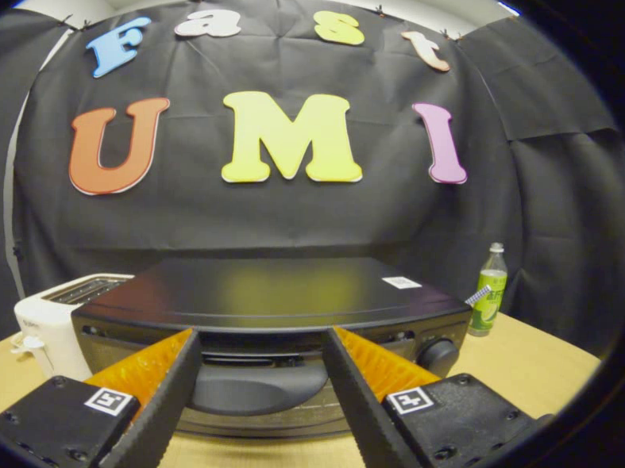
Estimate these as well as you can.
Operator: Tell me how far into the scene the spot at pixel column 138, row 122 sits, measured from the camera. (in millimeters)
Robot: 490 millimeters
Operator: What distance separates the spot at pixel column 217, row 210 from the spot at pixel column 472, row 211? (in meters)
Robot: 0.751 meters
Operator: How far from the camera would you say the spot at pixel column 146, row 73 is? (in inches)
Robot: 19.3 inches
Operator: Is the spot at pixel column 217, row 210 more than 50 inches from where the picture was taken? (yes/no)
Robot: No
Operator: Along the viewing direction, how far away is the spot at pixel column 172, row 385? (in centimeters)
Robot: 7.7 centimeters
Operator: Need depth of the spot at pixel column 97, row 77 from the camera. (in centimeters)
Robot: 43.4 centimeters
